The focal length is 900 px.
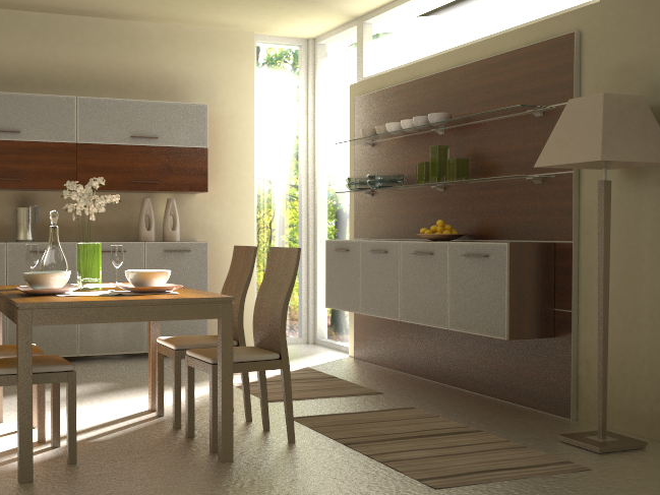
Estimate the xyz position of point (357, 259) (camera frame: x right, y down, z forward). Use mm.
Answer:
(210, 95, 7012)

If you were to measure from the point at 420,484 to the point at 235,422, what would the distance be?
155cm

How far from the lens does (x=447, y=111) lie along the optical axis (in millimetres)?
6492

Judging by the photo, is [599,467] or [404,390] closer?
[599,467]

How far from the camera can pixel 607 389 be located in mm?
5127

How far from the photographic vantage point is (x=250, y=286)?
855 centimetres

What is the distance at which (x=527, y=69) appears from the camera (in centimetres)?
569

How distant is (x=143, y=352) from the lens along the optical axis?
25.5 ft

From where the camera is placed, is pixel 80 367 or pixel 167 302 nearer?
pixel 167 302

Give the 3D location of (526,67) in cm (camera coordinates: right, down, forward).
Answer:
(122, -112, 570)

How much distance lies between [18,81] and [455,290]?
13.9 feet

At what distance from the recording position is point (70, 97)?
294 inches

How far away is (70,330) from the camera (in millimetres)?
7488

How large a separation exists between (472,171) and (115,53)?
3573mm

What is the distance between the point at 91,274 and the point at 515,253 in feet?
7.96

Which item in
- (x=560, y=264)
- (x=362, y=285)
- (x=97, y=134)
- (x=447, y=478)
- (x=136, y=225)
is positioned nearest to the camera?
(x=447, y=478)

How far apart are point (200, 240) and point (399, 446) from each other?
4171 mm

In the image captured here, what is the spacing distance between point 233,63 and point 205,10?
2.70ft

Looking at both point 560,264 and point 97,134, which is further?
point 97,134

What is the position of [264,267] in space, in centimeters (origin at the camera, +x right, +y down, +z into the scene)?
(-63, 20, 873)

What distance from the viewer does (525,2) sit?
596 cm

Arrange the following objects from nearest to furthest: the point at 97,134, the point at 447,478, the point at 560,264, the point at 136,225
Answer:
the point at 447,478 < the point at 560,264 < the point at 97,134 < the point at 136,225

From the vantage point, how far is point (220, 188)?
840 cm
